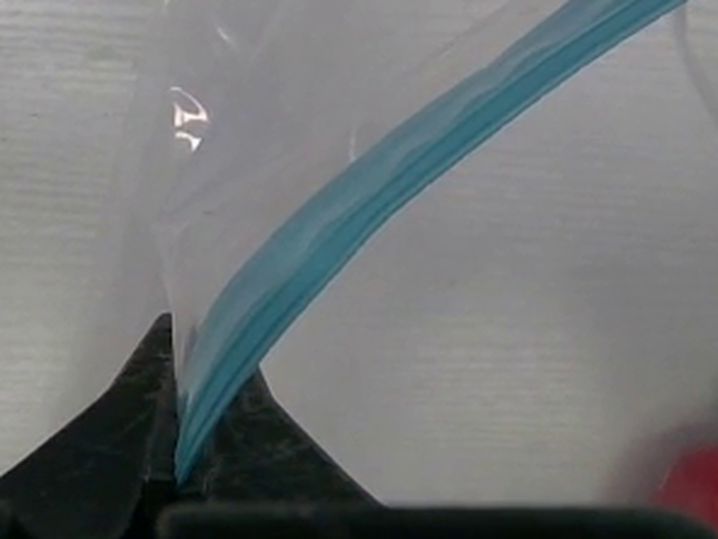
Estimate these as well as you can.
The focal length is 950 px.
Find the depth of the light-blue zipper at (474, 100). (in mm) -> ~256 millimetres.
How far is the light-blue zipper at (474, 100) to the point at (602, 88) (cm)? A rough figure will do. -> ~3 centimetres.
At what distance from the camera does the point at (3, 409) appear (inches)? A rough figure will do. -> ~10 inches.
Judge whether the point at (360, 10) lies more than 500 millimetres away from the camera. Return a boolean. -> False
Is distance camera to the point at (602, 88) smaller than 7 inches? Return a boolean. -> False
